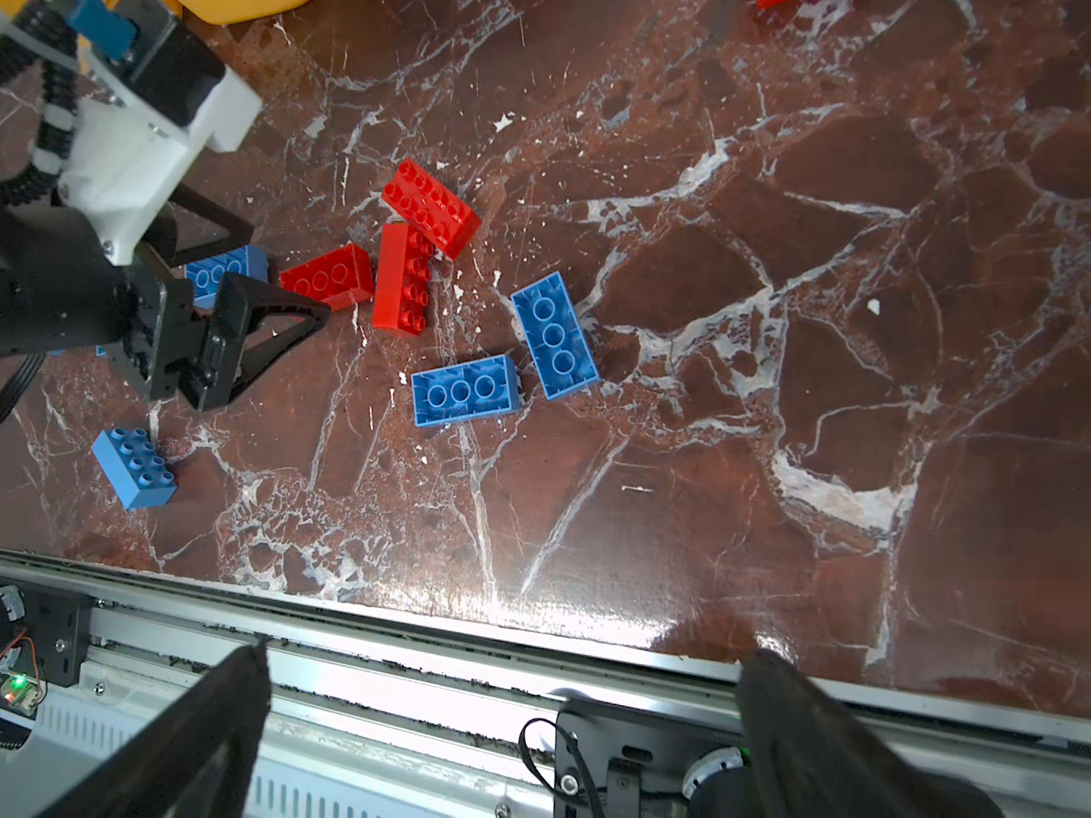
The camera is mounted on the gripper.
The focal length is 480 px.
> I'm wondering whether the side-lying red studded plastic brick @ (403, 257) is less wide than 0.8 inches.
Nope
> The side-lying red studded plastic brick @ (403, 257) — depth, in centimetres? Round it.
About 30 centimetres
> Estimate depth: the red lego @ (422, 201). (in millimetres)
About 318 millimetres
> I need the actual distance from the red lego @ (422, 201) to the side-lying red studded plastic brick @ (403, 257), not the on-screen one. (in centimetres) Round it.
About 4 centimetres
